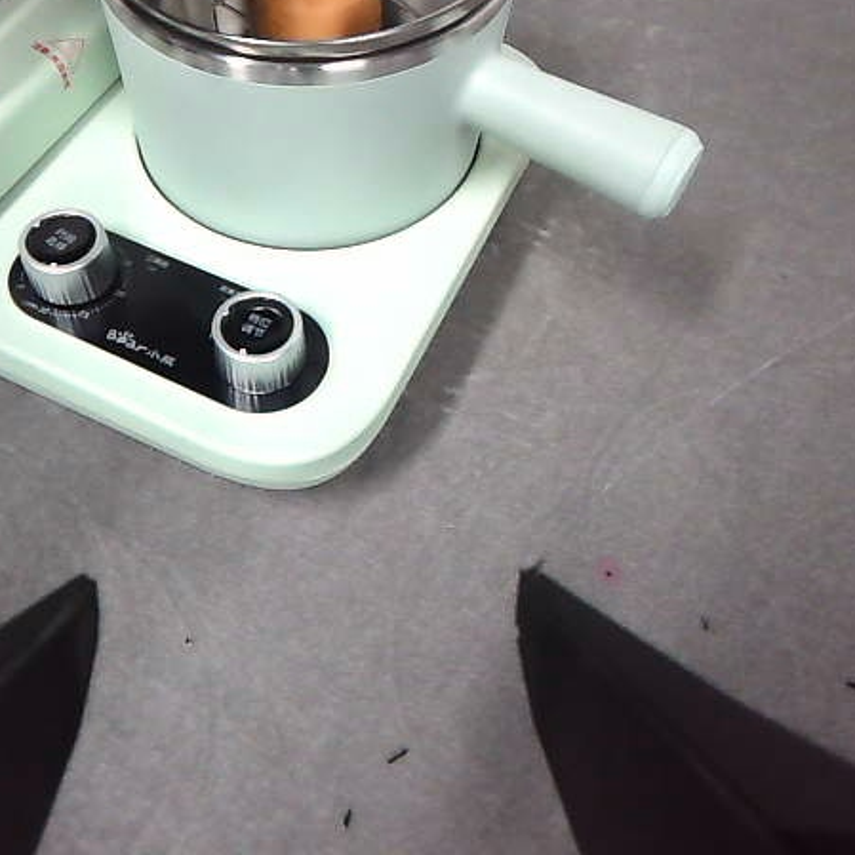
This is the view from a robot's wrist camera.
Operator: up or down in the image to move the gripper away from the pot @ (305,151)?
(1) up
(2) down
Robot: (2) down
Operator: Determine whether a 500mm forward translation of the gripper leaves the fingertips short of the point level with the pot @ (305,151).
(1) Yes
(2) No
Robot: (2) No
